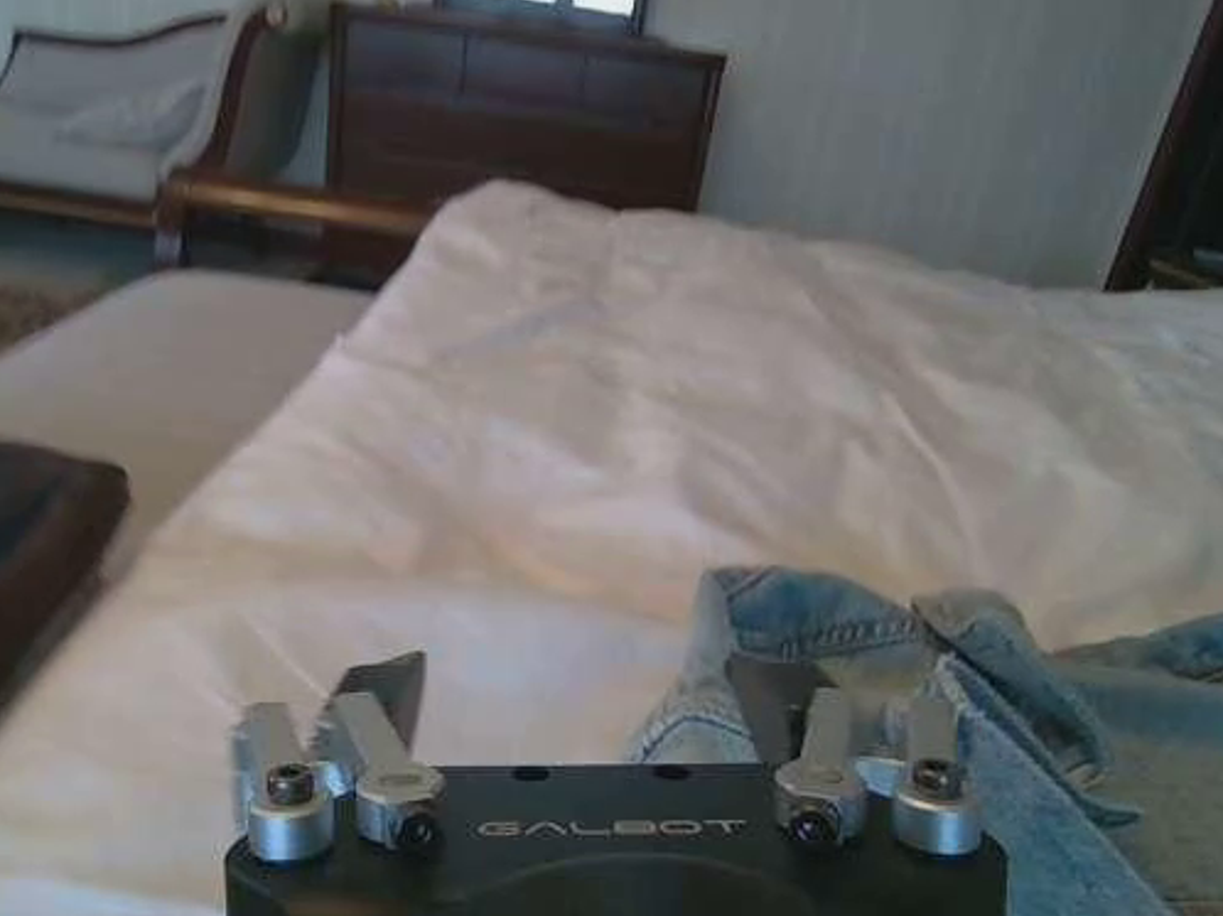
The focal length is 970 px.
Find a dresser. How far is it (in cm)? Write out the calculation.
Pixel: (445, 101)
Endpoints: (333, 94), (708, 141)
Size in pixels = √((708 - 333)² + (141 - 94)²) = 378 px
True size ≈ 114.4 cm
Distance = focal length · true size / size in pixels = 970 · 114.4 / 378 = 293.6 cm
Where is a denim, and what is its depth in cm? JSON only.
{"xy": [1140, 767], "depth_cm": 41.0}
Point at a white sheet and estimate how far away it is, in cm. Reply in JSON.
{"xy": [588, 408], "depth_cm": 68.5}
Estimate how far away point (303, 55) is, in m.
2.957
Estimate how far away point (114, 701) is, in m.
0.325
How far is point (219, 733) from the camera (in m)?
0.320
